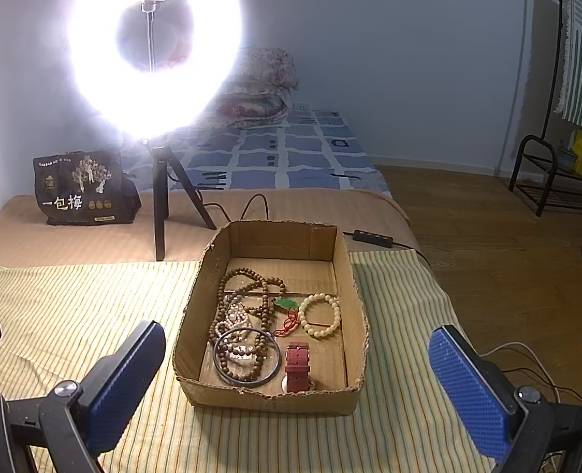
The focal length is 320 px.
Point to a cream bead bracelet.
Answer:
(319, 316)

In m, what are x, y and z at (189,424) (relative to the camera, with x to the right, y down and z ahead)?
(-0.099, 0.183, 0.261)

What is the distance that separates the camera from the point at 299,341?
1.157 ft

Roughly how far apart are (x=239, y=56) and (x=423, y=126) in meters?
1.16

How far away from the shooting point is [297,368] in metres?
0.26

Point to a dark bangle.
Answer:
(246, 357)

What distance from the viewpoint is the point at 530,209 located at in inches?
55.30

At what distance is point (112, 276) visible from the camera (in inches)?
17.06

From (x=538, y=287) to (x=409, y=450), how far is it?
3.376 feet

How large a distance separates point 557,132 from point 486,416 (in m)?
2.44

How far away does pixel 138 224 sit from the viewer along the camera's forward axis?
0.57 metres

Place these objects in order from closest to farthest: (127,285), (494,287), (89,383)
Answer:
(89,383) < (127,285) < (494,287)

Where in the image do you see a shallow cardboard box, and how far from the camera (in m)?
(359, 316), 0.316 m

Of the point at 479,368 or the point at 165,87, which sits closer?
the point at 479,368

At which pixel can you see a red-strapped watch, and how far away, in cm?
[297,367], 25.7 cm

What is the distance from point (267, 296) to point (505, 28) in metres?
2.05

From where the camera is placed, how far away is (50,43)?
0.65 meters

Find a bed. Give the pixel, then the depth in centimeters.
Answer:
(287,159), 90.4 centimeters

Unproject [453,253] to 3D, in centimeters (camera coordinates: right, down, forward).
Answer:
(61.6, 6.7, 109.8)

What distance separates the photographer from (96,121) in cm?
101.0

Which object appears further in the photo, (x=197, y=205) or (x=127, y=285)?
(x=197, y=205)

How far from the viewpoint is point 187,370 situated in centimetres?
28.0
